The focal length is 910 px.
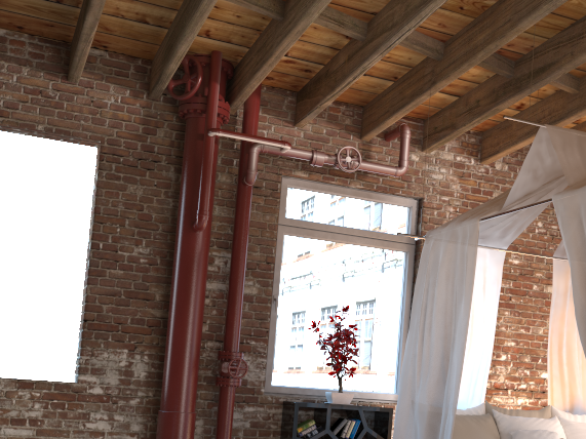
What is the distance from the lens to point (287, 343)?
7.44 metres

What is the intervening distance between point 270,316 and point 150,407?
120cm

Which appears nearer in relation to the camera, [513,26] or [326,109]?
[513,26]

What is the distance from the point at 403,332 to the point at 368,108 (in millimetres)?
1928

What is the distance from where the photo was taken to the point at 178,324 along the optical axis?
6799mm

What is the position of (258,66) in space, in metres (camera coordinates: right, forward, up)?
(-0.24, 6.63, 1.06)

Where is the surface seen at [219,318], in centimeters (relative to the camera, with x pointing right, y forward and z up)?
(-58, 720, -78)

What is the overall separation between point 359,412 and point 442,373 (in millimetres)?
1428

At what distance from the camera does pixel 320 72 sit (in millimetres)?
7164

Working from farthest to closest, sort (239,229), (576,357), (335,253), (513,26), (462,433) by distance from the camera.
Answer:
1. (335,253)
2. (239,229)
3. (576,357)
4. (462,433)
5. (513,26)

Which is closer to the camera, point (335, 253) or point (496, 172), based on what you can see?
point (335, 253)

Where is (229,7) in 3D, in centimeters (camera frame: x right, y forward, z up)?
(-41, 632, 139)

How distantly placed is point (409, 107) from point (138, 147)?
6.85 ft

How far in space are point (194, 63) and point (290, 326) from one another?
2180 mm

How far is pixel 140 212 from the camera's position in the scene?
23.4 ft

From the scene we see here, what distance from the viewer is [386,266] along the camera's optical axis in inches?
308

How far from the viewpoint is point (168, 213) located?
7208 millimetres

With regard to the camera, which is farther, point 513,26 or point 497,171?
point 497,171

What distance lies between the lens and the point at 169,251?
23.5ft

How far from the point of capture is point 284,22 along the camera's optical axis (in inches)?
241

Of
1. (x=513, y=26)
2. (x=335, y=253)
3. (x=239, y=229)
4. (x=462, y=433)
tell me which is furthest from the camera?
(x=335, y=253)

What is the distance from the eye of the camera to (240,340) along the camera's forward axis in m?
7.23

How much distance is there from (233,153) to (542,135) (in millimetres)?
2764
